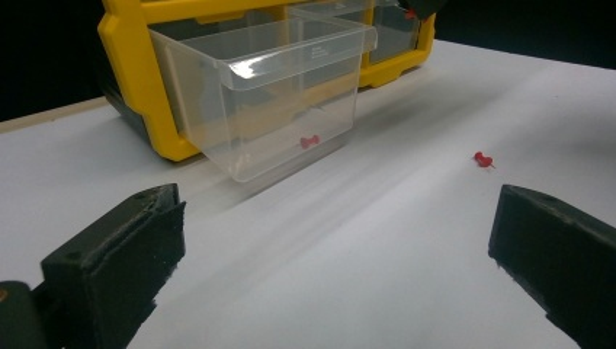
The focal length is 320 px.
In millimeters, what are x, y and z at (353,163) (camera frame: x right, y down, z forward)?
(39, -9, 268)

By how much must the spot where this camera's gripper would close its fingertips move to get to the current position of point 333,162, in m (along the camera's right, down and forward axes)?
(0.012, -0.018, 0.156)

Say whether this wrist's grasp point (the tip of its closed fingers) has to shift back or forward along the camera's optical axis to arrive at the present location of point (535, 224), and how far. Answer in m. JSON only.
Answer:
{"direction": "back", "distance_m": 0.046}

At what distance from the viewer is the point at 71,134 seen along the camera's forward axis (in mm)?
307

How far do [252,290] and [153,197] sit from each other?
0.115m

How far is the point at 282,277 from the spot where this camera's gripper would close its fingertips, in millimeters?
87

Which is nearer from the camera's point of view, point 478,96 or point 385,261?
point 385,261

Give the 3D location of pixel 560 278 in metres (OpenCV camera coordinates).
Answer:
(0.051, 0.021, 0.063)

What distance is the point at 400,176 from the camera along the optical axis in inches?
9.97

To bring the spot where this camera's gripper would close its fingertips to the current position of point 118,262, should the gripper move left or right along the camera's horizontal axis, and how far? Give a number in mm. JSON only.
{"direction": "left", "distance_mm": 46}

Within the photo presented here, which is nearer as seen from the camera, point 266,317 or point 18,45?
point 266,317

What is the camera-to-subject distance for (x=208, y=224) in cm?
21.2

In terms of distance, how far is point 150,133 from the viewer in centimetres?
23.7

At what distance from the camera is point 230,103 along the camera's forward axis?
0.586ft

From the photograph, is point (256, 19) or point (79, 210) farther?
point (256, 19)

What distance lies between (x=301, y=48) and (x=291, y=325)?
14.8cm

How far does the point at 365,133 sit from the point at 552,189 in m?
0.157

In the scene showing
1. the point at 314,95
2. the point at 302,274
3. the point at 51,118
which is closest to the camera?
the point at 302,274

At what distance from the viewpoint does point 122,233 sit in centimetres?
6.2

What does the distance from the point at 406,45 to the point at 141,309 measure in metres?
0.447

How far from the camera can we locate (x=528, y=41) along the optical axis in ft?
1.711

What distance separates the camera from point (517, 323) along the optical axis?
0.518 ft

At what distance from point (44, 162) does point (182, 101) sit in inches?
6.17

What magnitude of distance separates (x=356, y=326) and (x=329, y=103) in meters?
0.151

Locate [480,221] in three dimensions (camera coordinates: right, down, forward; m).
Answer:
(0.117, 0.032, 0.213)

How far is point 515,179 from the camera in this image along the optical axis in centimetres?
24.9

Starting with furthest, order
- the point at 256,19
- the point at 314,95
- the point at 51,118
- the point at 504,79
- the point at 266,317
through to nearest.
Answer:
the point at 504,79, the point at 51,118, the point at 256,19, the point at 314,95, the point at 266,317
